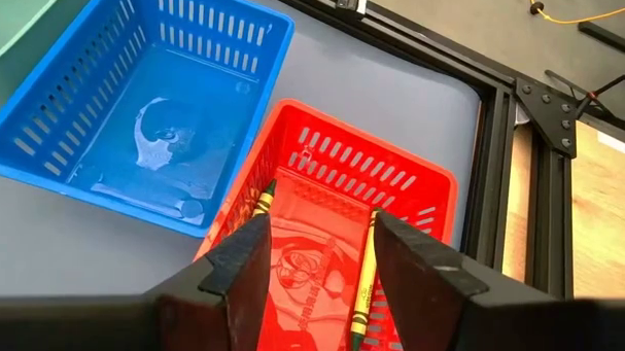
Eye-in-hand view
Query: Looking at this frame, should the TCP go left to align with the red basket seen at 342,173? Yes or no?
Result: no
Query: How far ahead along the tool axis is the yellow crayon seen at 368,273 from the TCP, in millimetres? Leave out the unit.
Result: 78
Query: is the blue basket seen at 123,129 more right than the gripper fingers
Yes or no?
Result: no
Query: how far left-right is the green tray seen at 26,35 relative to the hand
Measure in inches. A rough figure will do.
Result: left by 6
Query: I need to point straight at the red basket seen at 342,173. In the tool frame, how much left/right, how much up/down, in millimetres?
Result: right by 20, then down by 21
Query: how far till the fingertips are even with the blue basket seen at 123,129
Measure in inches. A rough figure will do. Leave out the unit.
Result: 5
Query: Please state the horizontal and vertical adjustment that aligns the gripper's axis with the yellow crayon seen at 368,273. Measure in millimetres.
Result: right by 35, then down by 77
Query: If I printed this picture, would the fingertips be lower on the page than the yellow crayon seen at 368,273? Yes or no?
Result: no
